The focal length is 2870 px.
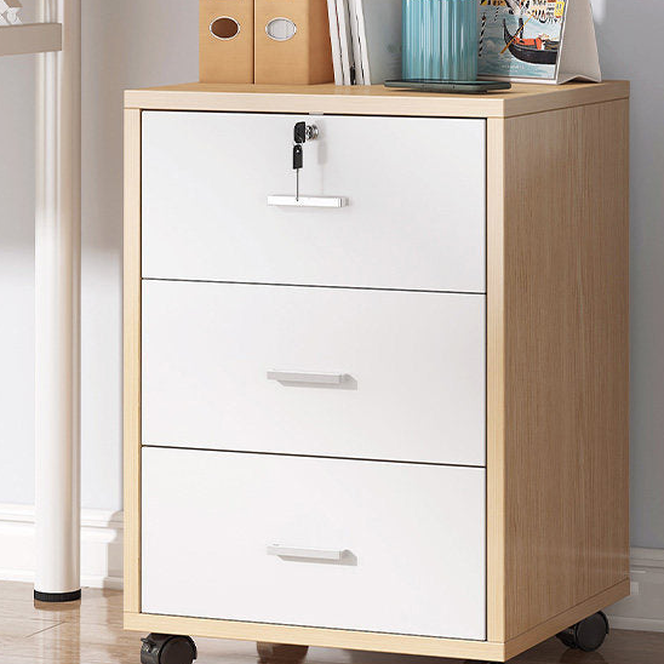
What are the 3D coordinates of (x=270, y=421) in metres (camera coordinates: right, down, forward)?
(-0.07, 0.11, 3.45)

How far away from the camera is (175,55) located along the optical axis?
14.0ft

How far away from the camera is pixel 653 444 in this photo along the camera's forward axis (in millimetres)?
4015

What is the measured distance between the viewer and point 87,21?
4.32 metres

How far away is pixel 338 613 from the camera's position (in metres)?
3.46

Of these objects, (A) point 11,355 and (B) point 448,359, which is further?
(A) point 11,355

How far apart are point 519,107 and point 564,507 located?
0.58 m

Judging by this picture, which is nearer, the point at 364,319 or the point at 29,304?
the point at 364,319

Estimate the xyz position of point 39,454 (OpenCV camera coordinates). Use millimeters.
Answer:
(-427, 180, 4192)

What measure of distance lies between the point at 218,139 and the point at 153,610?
0.61 metres

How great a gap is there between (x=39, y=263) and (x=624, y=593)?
0.96m

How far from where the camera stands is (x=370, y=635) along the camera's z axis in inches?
135

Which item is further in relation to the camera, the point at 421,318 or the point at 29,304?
the point at 29,304

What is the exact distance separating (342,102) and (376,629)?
0.63 meters

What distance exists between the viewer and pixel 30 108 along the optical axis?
439cm

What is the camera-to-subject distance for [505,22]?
12.3 ft

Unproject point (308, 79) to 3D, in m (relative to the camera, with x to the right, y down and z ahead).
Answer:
(-0.03, -0.32, 3.59)

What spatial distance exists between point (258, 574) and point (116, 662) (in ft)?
1.12

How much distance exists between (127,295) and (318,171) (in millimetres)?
321

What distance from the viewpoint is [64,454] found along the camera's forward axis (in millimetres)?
4179

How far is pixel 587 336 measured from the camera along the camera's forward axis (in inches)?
145
